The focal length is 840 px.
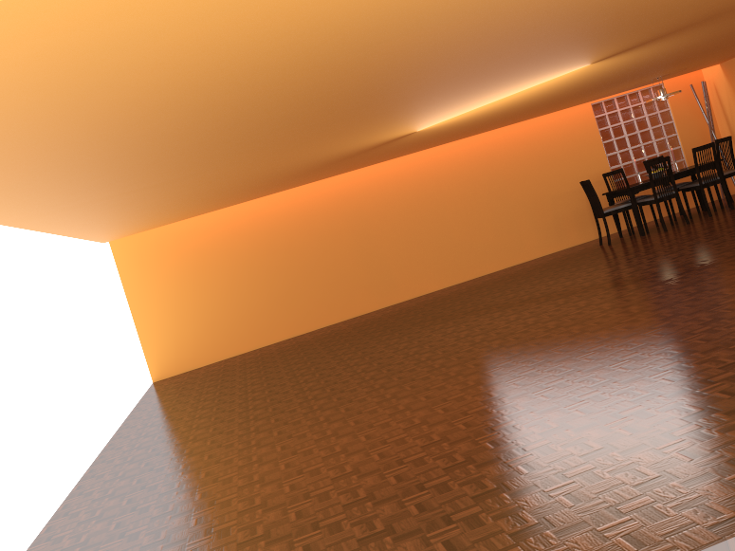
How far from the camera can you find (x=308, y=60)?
332 centimetres

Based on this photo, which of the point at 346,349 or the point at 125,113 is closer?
the point at 125,113

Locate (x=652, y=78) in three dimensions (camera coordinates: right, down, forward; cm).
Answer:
(334, -231, 967)

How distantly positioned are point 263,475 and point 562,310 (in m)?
2.92

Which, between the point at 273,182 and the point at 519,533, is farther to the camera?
the point at 273,182

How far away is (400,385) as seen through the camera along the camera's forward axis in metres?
5.32

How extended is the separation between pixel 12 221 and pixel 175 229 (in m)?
4.64

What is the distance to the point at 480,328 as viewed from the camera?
6.57 metres

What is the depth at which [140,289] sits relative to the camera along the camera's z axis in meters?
10.1

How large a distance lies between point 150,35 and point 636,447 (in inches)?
82.5

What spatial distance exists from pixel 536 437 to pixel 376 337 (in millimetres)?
4593

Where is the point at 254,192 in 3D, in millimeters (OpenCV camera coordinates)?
(-1194, -876, 8925)

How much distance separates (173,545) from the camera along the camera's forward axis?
350cm

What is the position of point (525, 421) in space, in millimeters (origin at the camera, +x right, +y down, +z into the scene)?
(691, 636, 3675)

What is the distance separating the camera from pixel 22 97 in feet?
8.68

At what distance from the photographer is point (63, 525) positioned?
4.43 meters

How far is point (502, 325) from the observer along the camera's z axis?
638 cm

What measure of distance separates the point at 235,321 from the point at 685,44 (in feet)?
19.5

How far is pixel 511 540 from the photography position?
2511 millimetres

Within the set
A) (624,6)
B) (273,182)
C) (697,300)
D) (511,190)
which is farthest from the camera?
(511,190)

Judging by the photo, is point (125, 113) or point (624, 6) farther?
point (624, 6)

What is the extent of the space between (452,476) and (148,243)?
7.50 m

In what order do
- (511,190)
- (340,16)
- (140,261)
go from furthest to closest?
(511,190) > (140,261) > (340,16)
